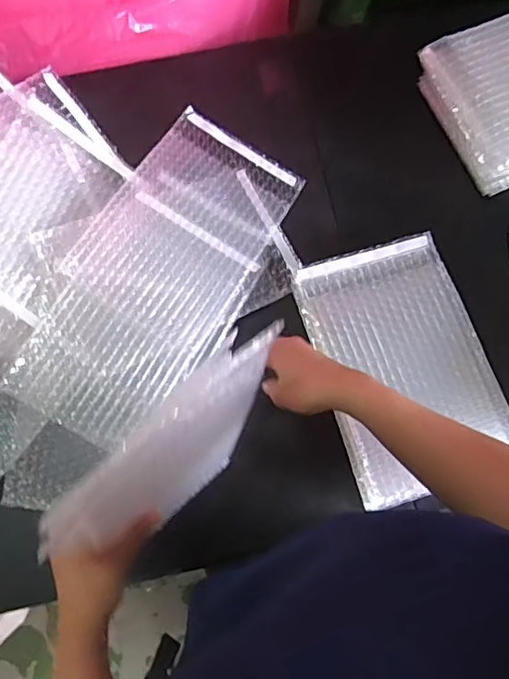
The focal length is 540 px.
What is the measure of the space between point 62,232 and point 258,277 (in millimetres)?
245

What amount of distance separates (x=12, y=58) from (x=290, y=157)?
1.274 feet

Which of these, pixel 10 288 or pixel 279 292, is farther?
pixel 279 292

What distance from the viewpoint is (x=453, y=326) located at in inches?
26.09

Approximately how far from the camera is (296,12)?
3.244 feet

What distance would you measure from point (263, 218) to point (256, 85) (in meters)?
0.208

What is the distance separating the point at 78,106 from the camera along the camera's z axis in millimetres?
696

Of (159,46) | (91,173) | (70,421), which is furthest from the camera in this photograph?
(159,46)

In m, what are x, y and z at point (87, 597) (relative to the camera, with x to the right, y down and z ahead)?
(-0.138, 0.214, 0.424)

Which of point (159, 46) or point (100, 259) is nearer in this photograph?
point (100, 259)

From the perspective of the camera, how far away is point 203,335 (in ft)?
2.118

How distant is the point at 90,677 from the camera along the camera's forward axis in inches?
15.92

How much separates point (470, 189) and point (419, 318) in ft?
0.728

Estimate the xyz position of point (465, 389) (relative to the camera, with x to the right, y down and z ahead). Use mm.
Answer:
(248, 61, 638)

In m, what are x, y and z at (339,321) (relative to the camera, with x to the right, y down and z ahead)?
(0.101, -0.019, 0.653)

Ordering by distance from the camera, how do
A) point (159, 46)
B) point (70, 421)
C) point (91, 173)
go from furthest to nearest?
1. point (159, 46)
2. point (91, 173)
3. point (70, 421)

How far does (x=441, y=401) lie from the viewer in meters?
0.629

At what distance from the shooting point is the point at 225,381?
1.302 ft

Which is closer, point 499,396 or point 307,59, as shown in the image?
point 499,396

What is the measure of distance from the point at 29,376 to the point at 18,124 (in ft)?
0.979

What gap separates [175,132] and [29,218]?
224 mm

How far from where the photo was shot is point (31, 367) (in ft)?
1.938

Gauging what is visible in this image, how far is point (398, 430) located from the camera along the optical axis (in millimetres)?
444
